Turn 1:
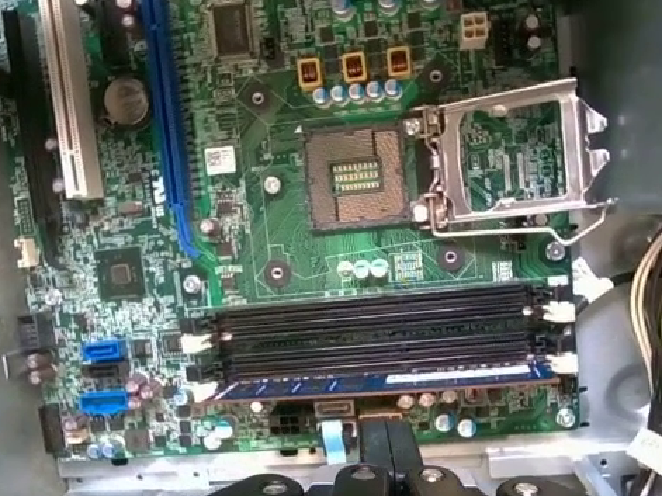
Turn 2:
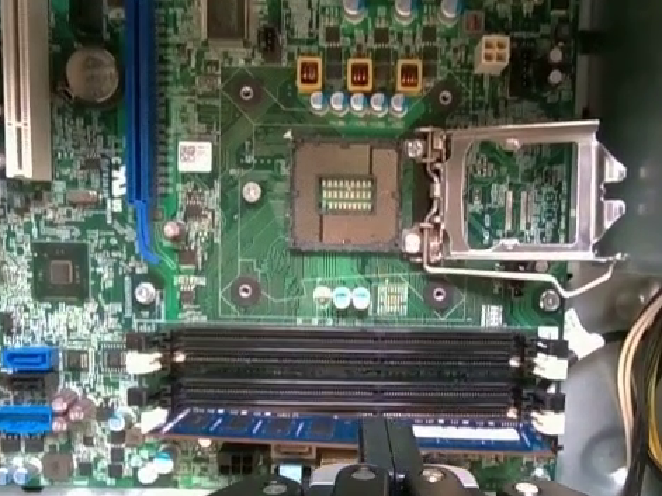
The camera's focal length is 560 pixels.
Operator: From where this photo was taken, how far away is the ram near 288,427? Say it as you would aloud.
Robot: twenty centimetres
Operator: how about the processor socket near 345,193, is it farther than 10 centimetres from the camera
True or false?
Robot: true
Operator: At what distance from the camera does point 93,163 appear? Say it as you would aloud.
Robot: twenty-one centimetres
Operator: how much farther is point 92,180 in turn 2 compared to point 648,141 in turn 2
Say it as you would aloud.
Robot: four centimetres
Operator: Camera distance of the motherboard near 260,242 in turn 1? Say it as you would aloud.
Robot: twenty-four centimetres
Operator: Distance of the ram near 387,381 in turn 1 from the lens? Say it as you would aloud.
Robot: twenty-two centimetres
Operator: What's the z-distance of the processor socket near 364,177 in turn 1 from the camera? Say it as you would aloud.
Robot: twenty-four centimetres
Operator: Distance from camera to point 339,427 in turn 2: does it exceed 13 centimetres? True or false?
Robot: true
